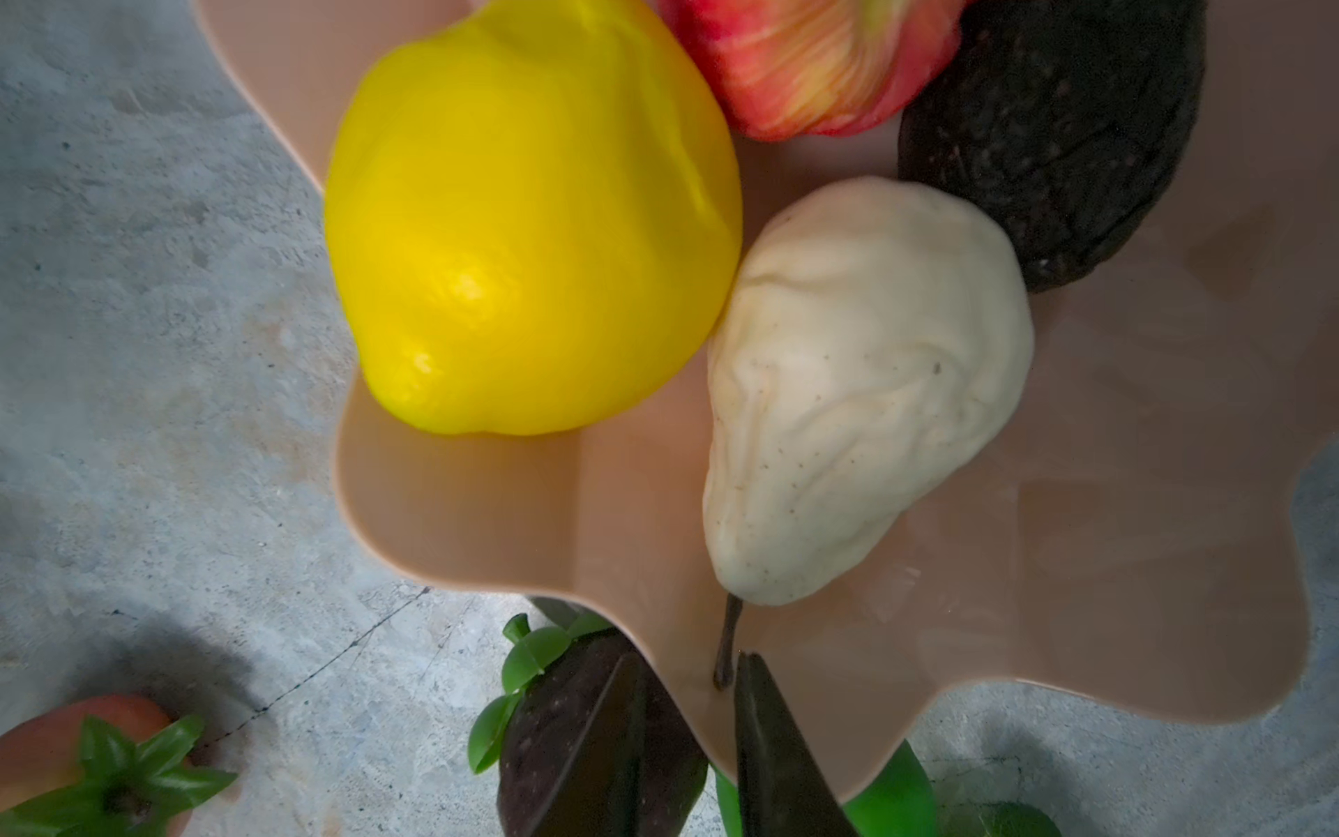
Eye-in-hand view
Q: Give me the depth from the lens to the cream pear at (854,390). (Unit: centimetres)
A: 8.0
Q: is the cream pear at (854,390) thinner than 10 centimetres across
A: yes
